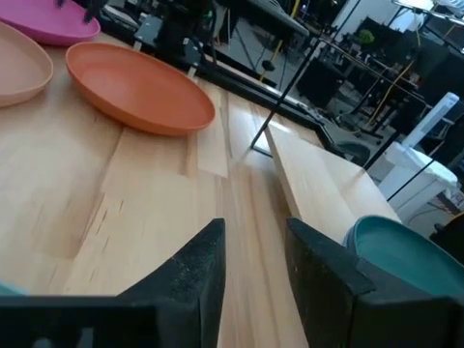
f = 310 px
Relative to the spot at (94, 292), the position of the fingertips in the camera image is higher.
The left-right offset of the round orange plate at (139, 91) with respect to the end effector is 13.4 centimeters left.
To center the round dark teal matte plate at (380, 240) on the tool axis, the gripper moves 13.8 centimeters right and 11.2 centimeters down.
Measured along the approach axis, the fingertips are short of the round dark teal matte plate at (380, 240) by 17.0 centimeters.
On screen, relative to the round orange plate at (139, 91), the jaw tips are lower.
